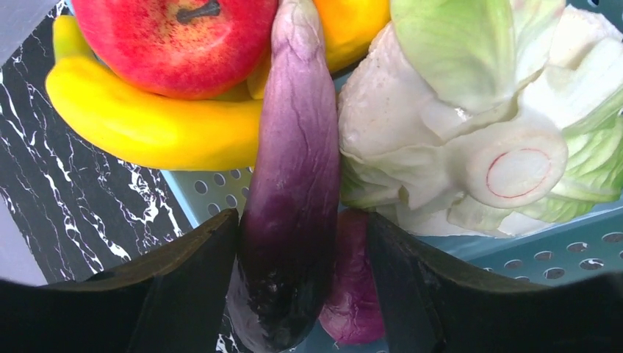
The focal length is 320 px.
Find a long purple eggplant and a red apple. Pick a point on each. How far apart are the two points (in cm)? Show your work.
Long purple eggplant: pixel (280, 286), depth ≈ 12.7 cm
Red apple: pixel (182, 47), depth ≈ 11.8 cm
Gap in the image plane ≈ 9.9 cm
Depth gap = 12.7 - 11.8 = 0.9 cm
Total distance = sqrt(gap in the image plane^2 + depth gap^2) = sqrt(9.9^2 + 0.9^2) = 9.9 cm
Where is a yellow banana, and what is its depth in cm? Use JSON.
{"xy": [163, 132], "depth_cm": 13.8}
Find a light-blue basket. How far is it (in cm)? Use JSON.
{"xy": [574, 250], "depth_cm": 15.6}
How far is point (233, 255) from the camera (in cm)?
13.5
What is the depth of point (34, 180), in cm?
37.2
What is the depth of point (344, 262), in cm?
15.0
